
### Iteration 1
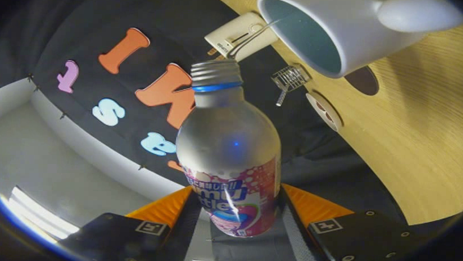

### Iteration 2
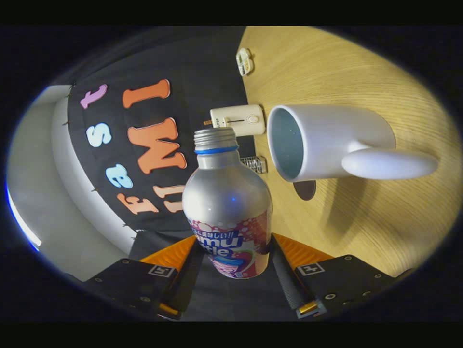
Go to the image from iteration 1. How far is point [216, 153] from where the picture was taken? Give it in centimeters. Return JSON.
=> {"value_cm": 9.4}
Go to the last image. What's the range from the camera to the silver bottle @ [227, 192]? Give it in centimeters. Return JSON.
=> {"value_cm": 9.4}
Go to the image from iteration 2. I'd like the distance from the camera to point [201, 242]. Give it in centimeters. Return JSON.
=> {"value_cm": 11.0}
